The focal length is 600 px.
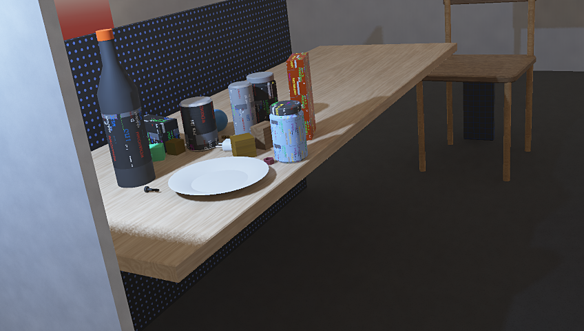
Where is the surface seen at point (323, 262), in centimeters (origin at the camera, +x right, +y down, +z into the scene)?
(11.0, 34.1, 211.0)

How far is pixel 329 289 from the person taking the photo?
1.946m

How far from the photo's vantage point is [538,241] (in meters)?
2.077

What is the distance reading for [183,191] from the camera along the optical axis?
109.0cm

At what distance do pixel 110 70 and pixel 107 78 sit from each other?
17 mm

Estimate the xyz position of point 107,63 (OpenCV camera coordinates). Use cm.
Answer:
(-34.2, -19.0, 111.3)

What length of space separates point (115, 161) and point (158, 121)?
0.738 ft

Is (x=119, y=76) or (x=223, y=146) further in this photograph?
(x=223, y=146)

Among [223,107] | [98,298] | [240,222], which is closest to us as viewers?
[98,298]

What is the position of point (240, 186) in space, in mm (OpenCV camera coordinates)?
(-93, 38, 1086)

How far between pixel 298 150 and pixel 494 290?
97.4 cm

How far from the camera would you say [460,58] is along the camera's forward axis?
282.4 centimetres

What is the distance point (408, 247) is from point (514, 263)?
1.183ft

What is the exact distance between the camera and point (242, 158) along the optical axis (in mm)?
1216

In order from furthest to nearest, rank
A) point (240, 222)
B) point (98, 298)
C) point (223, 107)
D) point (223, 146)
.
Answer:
point (223, 107)
point (223, 146)
point (240, 222)
point (98, 298)

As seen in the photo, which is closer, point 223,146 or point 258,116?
point 223,146

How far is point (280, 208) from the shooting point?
2.560 m

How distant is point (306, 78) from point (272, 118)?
0.522 feet

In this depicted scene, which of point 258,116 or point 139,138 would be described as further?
point 258,116

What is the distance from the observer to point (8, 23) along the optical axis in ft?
2.144

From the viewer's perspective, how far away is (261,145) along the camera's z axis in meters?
1.303

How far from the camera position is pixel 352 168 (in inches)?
114.87

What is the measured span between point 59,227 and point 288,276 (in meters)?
1.368
